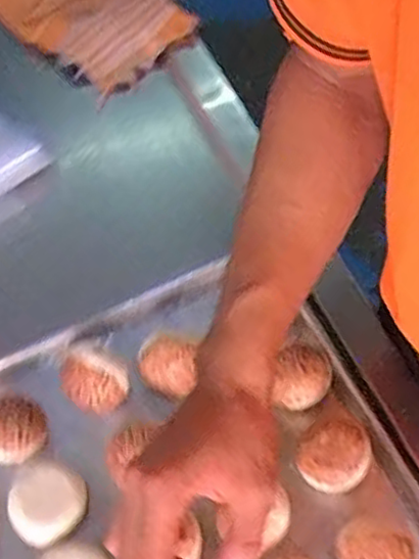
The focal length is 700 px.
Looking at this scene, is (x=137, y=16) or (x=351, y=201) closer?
(x=351, y=201)

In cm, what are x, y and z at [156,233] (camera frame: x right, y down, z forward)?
(-6.4, -5.5, 87.1)

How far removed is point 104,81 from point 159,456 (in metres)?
0.561

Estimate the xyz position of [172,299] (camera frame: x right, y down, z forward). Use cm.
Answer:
(-3.3, 1.9, 62.9)

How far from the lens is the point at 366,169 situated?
46.4 centimetres

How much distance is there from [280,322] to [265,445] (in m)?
0.079

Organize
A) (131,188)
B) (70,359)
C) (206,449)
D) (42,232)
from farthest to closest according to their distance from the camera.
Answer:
(131,188)
(42,232)
(70,359)
(206,449)

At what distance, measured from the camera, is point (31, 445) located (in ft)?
1.800

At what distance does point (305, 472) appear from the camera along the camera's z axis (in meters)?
0.503

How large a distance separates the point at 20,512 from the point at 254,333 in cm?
23.3

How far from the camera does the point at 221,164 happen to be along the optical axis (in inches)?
36.01

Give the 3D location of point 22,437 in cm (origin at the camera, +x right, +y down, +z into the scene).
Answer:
(-14.6, 12.4, 54.6)

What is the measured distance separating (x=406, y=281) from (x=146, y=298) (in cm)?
27.1

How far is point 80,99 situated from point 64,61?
60 millimetres

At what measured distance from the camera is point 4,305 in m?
0.752

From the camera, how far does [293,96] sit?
44.9cm

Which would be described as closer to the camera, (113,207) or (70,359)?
(70,359)

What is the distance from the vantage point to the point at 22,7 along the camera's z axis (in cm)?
89.7

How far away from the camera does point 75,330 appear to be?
60.7 centimetres

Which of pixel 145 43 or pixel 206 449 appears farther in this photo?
pixel 145 43

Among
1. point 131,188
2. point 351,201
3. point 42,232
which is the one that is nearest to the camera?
point 351,201

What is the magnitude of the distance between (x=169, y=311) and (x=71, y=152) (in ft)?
0.785

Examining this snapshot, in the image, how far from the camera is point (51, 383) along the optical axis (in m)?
0.596
